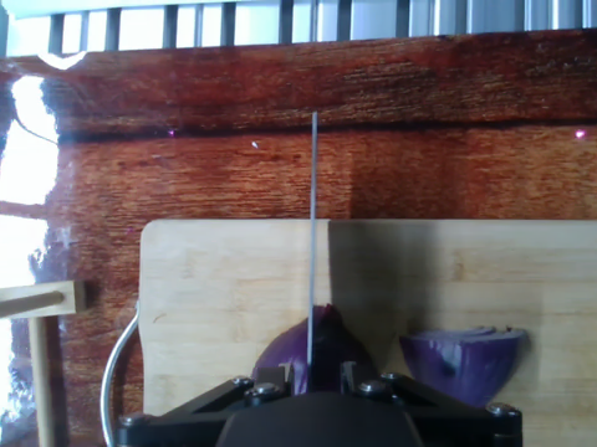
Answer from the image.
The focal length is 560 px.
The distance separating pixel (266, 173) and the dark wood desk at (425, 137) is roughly 0.110 meters.
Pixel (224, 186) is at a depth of 0.382 meters.
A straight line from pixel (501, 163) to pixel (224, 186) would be 0.186 meters long.
